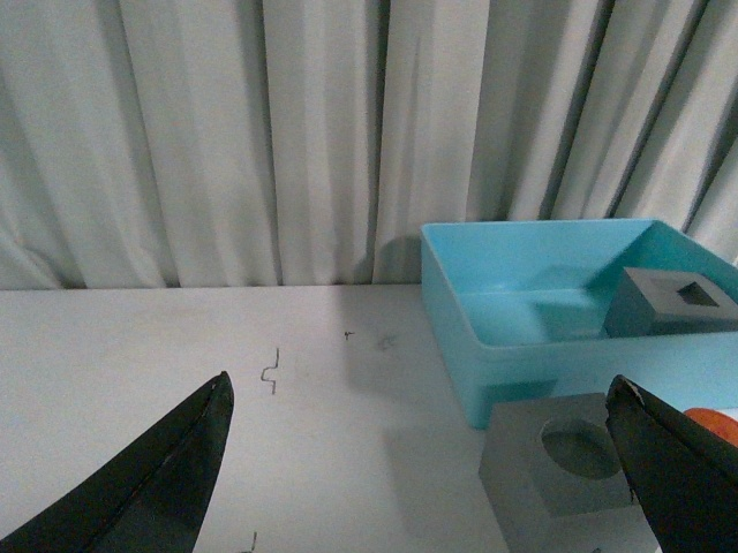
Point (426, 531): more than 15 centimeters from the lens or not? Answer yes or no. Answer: Yes
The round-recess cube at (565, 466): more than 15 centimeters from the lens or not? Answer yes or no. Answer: Yes
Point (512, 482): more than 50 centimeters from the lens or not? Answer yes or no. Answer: No
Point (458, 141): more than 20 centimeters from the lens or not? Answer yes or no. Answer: Yes
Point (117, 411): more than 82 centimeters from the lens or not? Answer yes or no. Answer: No
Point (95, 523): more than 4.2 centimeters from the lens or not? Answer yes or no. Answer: Yes
